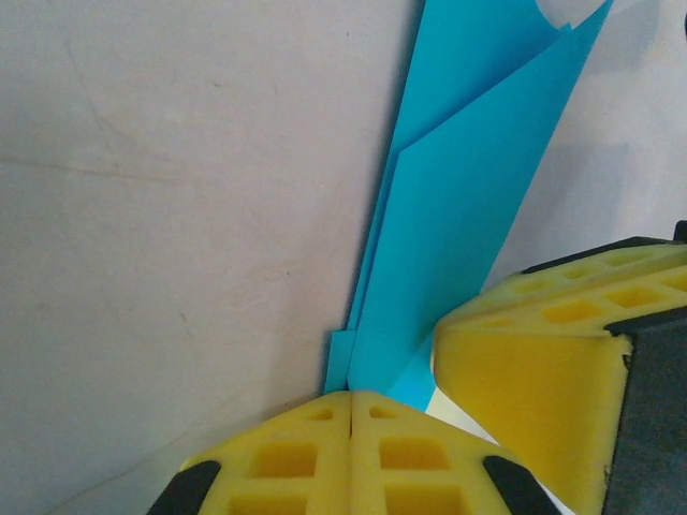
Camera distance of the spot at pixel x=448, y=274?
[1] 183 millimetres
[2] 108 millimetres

[2] 108 millimetres

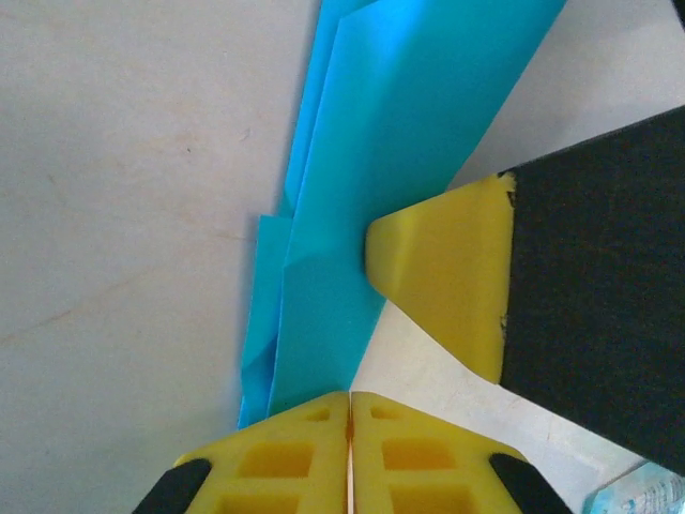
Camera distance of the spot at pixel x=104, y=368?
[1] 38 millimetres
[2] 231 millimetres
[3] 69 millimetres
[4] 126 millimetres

[3] 69 millimetres

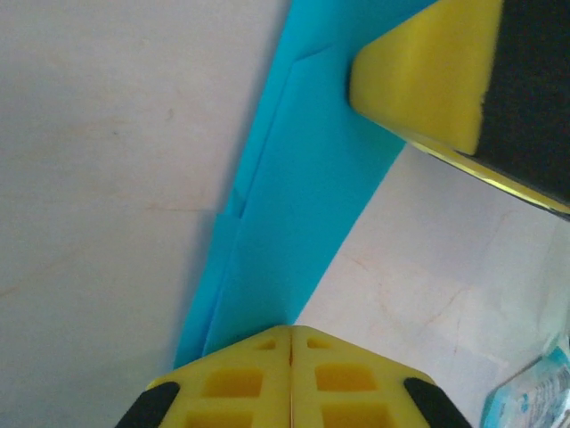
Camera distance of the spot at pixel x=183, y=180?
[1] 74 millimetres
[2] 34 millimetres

[1] 74 millimetres

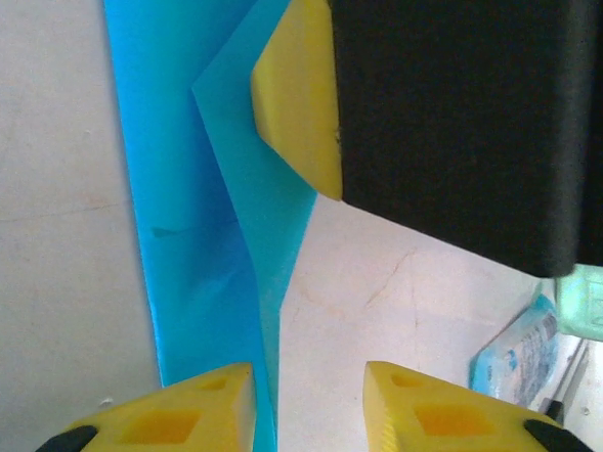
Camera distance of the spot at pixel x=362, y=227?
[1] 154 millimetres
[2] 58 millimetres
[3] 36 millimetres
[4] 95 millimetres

[1] 154 millimetres

